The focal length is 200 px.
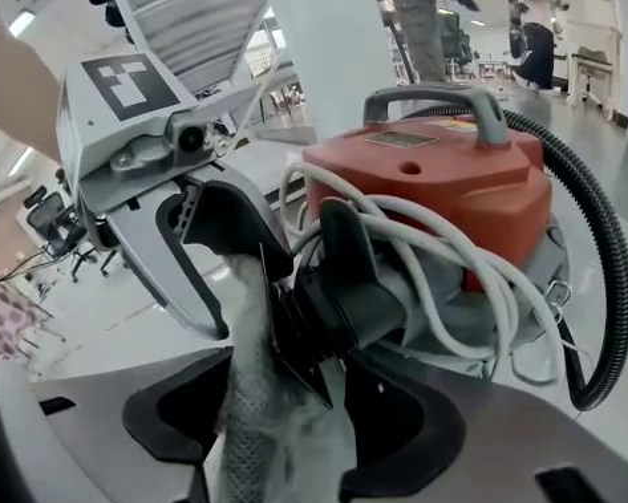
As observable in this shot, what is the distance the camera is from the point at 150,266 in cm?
8.6

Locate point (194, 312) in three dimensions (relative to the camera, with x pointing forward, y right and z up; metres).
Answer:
(0.091, -0.062, -0.033)

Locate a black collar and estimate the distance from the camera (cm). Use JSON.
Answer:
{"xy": [315, 299], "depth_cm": 10.1}

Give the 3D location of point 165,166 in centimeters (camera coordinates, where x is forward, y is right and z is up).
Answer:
(10.1, -9.3, 5.5)

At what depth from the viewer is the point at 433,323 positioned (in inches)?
3.87

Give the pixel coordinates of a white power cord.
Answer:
[479, 274]

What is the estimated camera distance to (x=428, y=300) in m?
0.098

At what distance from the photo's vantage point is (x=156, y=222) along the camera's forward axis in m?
0.094

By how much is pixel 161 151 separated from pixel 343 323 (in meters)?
0.143

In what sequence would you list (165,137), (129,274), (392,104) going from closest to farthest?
(165,137)
(392,104)
(129,274)

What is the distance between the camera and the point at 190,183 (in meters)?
0.125

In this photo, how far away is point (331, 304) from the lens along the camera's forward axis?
98mm

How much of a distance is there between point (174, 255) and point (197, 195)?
2.20 inches

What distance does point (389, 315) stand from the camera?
0.318 feet

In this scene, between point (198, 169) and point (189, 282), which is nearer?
point (189, 282)

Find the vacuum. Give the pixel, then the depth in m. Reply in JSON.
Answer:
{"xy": [440, 186], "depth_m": 0.092}

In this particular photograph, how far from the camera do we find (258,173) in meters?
1.046

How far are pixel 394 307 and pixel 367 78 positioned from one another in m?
0.700

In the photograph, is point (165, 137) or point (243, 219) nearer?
point (165, 137)

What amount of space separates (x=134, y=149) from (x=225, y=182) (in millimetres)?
66
